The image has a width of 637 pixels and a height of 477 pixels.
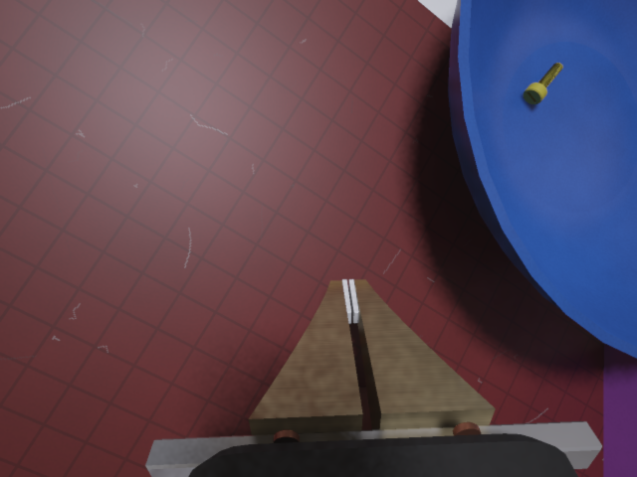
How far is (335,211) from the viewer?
135 millimetres

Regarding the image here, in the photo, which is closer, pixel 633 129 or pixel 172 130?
pixel 172 130

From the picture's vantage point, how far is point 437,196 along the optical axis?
14.5 centimetres

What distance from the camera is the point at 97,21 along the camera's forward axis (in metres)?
0.12

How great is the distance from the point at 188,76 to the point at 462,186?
4.23 inches

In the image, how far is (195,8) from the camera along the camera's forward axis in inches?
4.87

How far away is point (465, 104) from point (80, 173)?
113 millimetres

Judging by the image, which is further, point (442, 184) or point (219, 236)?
point (442, 184)

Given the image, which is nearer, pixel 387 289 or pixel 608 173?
pixel 387 289

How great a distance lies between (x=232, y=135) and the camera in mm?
126

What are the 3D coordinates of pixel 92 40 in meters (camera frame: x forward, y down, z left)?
(0.116, -0.062, 0.070)

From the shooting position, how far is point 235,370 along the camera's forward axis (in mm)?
126

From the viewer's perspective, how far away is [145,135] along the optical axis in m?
0.12

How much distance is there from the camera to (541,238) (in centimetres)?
14.6

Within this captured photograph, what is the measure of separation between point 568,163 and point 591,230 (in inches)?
1.17

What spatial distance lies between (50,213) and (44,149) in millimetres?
19

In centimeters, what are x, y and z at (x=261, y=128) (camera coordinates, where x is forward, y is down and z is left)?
(12.9, -3.8, 2.0)
